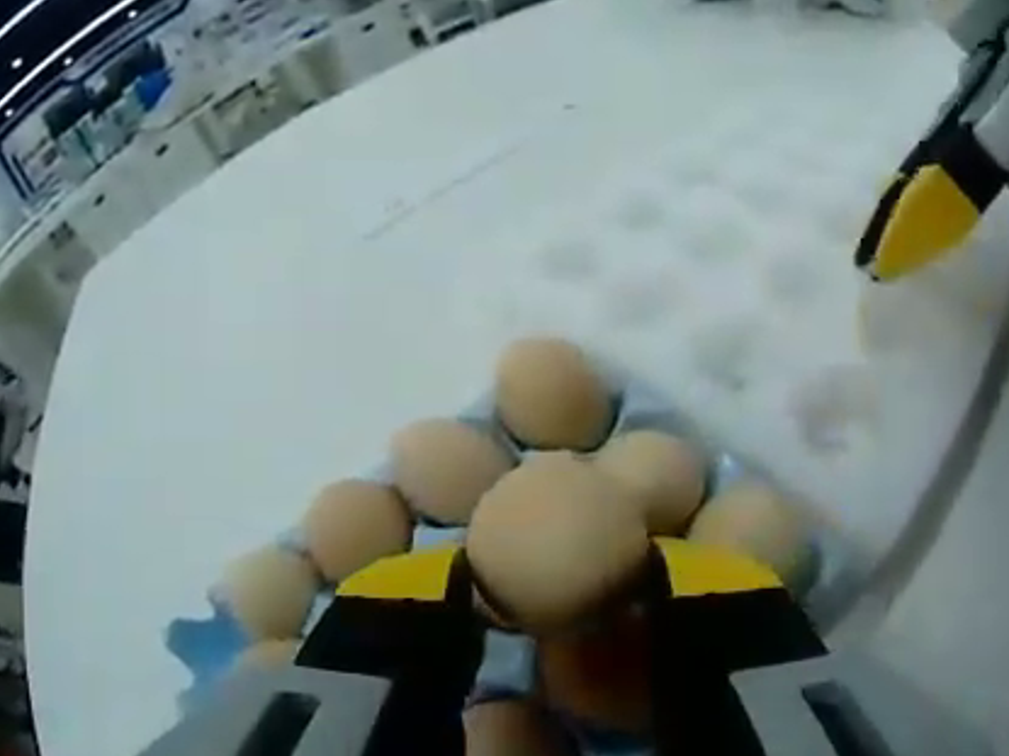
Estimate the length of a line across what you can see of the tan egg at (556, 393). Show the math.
Actual size ≈ 4.3 cm
Endpoints: (497, 393), (611, 393)
Size in pixels = 611 - 497 = 114 px
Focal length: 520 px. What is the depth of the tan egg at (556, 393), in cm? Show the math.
Distance = focal length · actual size / size in pixels = 520 · 4.3 / 114 = 19.6 cm
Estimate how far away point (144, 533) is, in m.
0.234
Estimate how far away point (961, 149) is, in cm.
13.2
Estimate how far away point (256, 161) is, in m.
0.726
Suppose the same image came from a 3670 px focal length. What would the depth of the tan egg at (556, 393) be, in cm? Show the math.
Distance = focal length · actual size / size in pixels = 3670 · 4.3 / 114 = 138.4 cm
